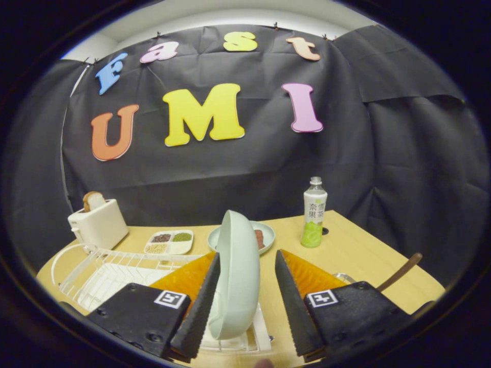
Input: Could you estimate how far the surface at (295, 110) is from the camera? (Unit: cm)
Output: 64.9 cm
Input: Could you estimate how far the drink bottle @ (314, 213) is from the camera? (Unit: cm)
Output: 38.2 cm
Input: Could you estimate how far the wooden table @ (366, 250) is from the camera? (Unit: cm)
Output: 32.6 cm
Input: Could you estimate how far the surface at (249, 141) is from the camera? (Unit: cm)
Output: 65.8 cm
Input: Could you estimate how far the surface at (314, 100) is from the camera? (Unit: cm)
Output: 64.6 cm
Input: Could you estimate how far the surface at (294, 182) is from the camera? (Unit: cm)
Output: 69.9 cm
